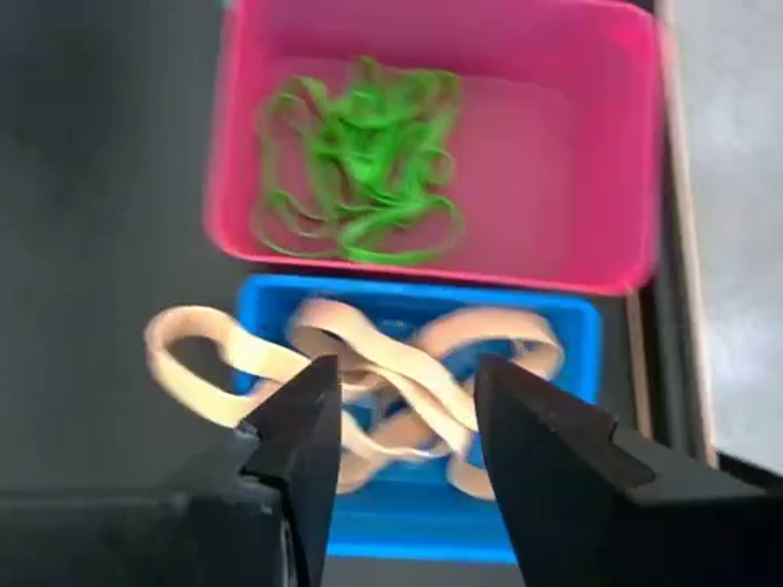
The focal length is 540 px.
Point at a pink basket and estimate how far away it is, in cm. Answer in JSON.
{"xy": [555, 137], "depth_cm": 28.8}
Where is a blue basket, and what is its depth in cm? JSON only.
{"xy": [406, 519], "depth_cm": 24.2}
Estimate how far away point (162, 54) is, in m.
0.281
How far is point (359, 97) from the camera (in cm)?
27.7
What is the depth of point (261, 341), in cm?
21.8
